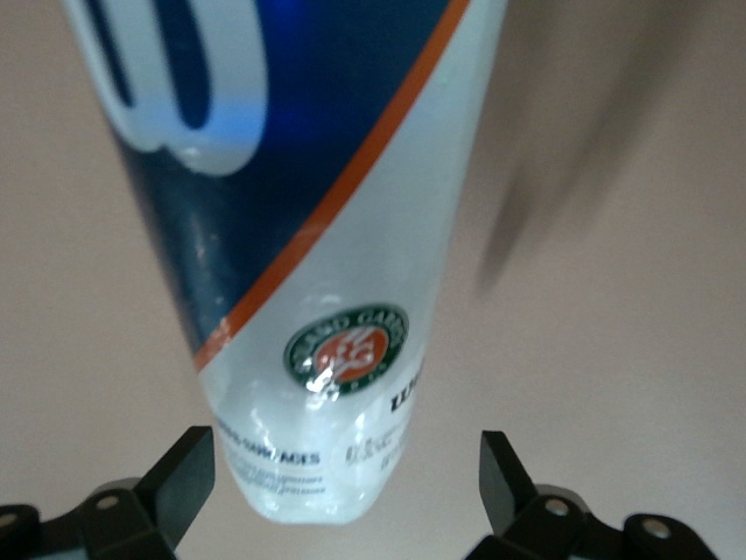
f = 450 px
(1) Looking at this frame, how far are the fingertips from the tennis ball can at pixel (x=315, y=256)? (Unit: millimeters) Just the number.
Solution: 105
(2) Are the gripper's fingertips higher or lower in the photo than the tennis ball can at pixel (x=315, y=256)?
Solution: lower
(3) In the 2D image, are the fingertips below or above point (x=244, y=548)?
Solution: above
